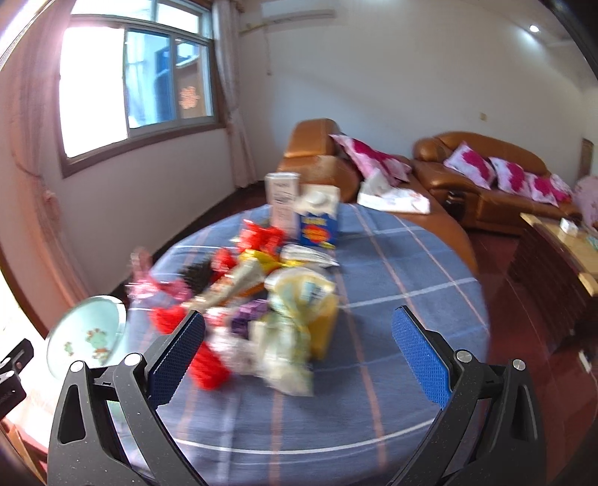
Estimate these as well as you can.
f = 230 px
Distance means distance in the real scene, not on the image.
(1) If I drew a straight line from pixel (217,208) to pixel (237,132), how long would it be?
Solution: Between pixel (217,208) and pixel (237,132), the distance is 0.89 m.
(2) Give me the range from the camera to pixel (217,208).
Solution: The camera sees pixel (217,208) at a depth of 2.28 m.
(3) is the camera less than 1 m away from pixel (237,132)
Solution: no
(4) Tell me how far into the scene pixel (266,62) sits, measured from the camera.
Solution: The camera is separated from pixel (266,62) by 2.06 m.
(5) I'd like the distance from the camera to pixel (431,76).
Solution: Pixel (431,76) sits 1.76 m from the camera.
